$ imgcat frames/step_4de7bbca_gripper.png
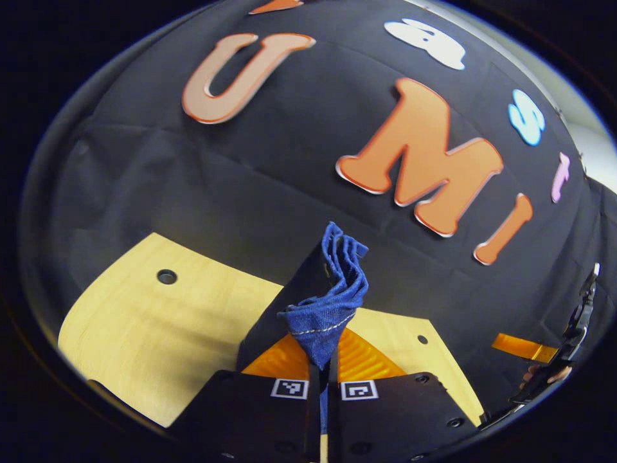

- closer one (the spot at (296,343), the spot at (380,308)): The spot at (296,343).
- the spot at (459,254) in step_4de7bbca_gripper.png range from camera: 20.5 in.
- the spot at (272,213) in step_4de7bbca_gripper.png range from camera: 19.0 in.
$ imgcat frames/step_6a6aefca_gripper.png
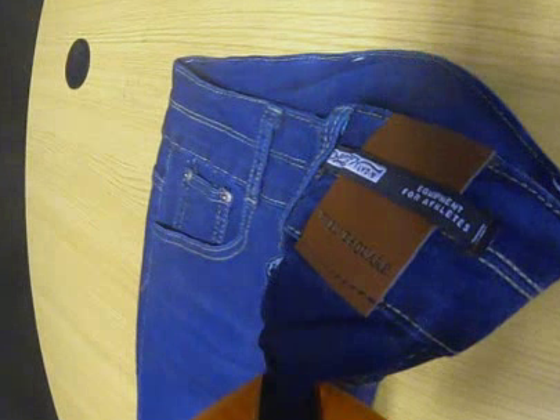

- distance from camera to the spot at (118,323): 15.3 in.
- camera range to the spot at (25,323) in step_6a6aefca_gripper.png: 19.8 in.
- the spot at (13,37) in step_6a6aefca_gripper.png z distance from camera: 14.8 in.
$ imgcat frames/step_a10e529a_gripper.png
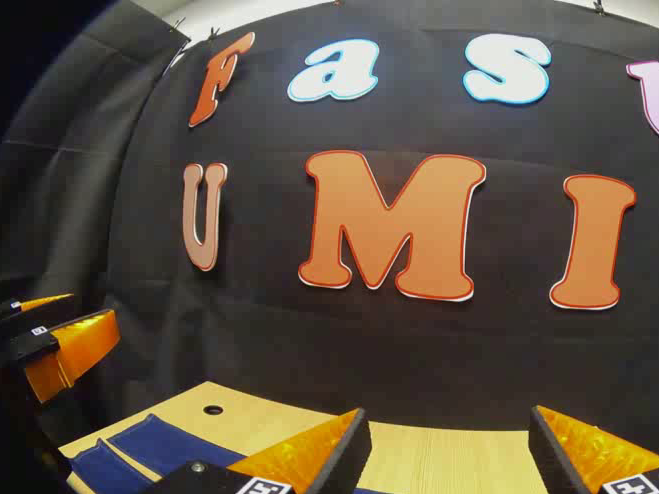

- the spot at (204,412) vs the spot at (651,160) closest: The spot at (651,160).
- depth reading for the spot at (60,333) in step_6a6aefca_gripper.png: 19.1 in.
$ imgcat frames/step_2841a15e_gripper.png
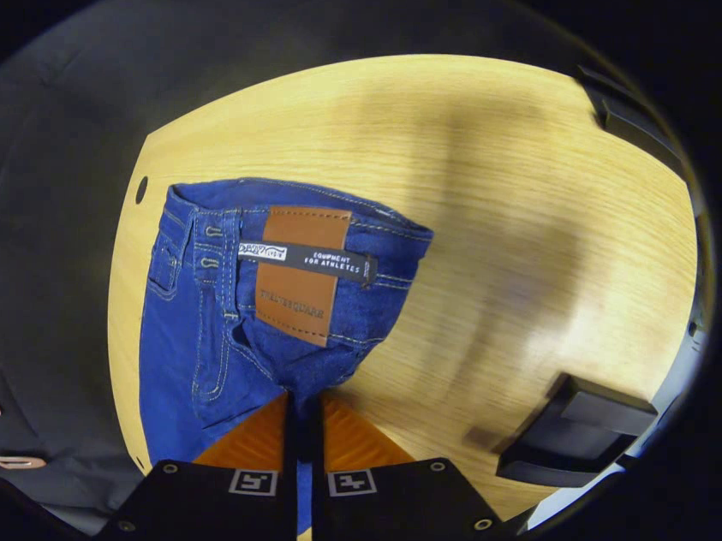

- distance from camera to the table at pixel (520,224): 4.1 in.
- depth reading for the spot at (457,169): 4.6 in.
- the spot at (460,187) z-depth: 4.6 in.
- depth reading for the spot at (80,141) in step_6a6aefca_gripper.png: 14.4 in.
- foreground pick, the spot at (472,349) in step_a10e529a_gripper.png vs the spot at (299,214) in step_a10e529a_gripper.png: The spot at (472,349) in step_a10e529a_gripper.png.
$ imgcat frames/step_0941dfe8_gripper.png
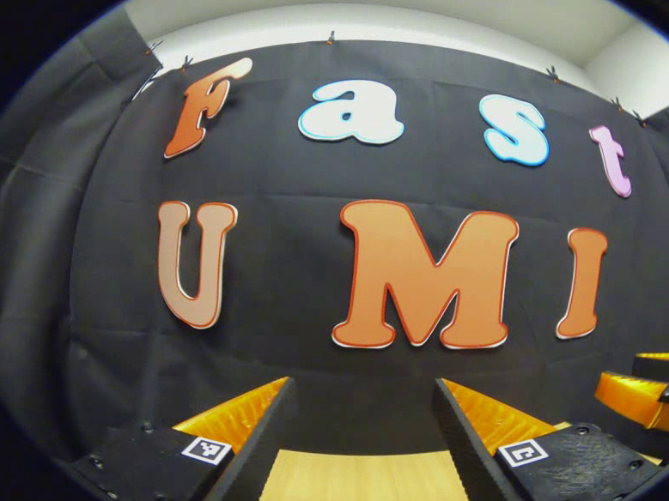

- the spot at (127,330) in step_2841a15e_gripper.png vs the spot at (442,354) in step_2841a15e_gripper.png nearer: The spot at (442,354) in step_2841a15e_gripper.png.
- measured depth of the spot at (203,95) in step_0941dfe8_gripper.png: 24.6 in.
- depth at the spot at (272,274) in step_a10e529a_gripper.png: 23.9 in.
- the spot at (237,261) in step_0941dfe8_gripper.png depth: 21.6 in.
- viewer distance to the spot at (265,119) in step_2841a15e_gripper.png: 7.2 in.
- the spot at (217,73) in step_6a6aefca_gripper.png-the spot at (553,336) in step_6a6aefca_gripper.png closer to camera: The spot at (553,336) in step_6a6aefca_gripper.png.
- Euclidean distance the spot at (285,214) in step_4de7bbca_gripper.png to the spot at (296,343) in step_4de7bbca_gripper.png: 15.8 in.
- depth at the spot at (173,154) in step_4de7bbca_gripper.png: 16.1 in.
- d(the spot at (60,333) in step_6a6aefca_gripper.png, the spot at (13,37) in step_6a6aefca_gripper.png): 15.7 in.
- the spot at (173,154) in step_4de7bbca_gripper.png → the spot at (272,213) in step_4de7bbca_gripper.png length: 12.7 in.
